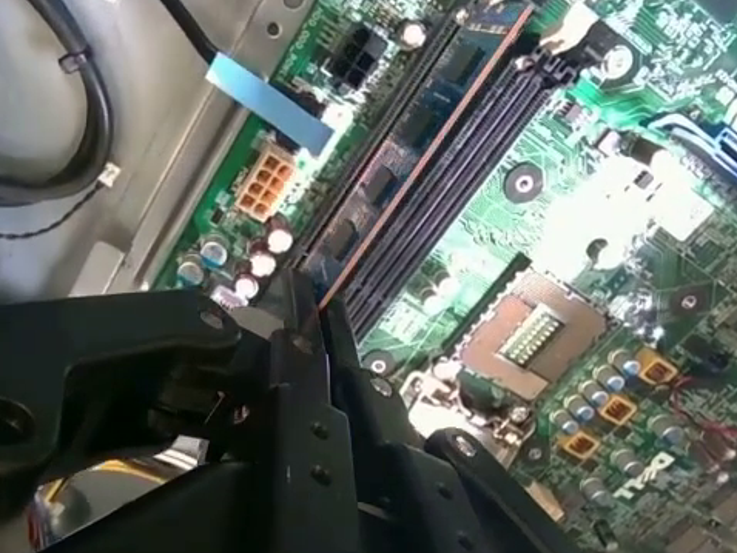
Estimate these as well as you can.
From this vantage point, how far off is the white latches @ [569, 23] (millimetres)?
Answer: 148 mm
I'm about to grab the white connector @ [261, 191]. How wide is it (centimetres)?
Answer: 1.1 cm
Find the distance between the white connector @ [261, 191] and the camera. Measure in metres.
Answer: 0.172 m
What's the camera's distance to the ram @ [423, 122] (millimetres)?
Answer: 169 mm
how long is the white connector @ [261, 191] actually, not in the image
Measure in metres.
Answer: 0.021 m
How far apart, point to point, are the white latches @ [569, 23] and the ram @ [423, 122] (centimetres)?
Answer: 4.2 cm
